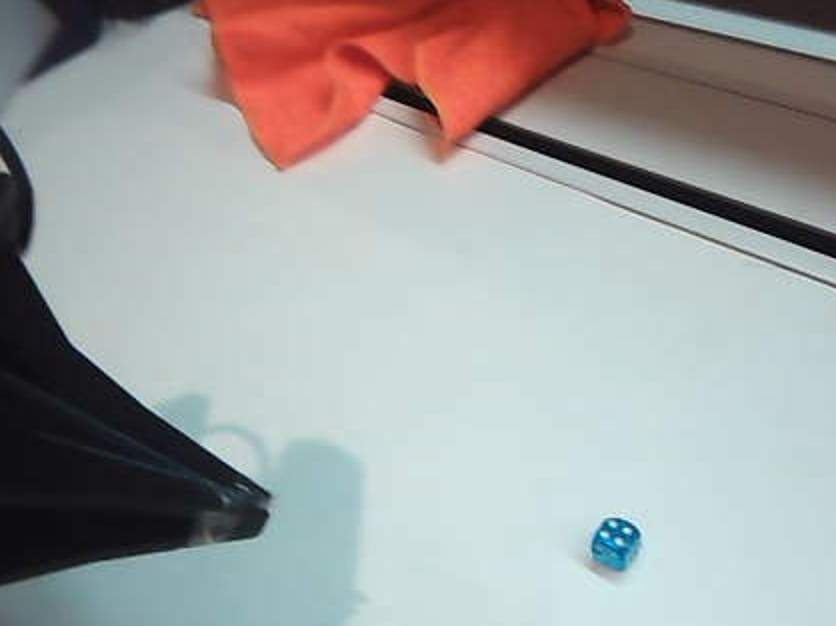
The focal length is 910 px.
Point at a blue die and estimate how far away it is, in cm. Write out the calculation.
Position in the image: (615, 547)
Edge pixels: (605, 564), (627, 521)
Span in the image = √((627 - 605)² + (564 - 521)²) = 48 px
Real span ≈ 1.5 cm
Distance = focal length × real span / span in the image = 910 × 1.5 / 48 = 28.4 cm
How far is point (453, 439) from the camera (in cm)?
32.8
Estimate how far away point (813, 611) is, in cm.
26.3
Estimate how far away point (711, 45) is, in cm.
49.1
